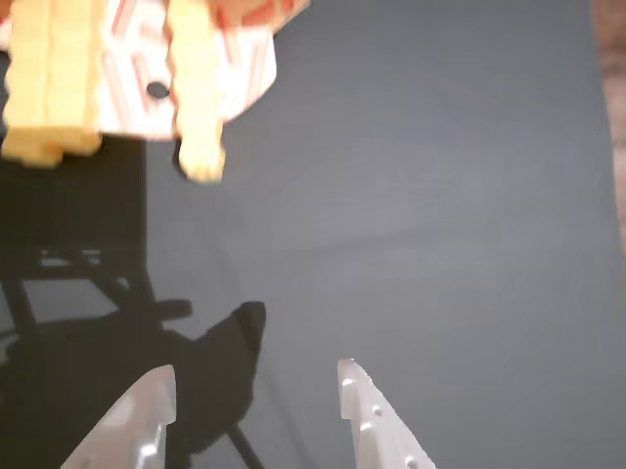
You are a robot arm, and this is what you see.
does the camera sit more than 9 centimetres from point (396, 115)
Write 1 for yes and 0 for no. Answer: 1
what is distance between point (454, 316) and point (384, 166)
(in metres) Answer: 0.078 metres.
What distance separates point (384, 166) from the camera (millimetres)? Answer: 154 millimetres.
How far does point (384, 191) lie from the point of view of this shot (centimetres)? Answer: 15.5 centimetres.
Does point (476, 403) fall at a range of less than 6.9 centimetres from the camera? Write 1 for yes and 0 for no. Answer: 0
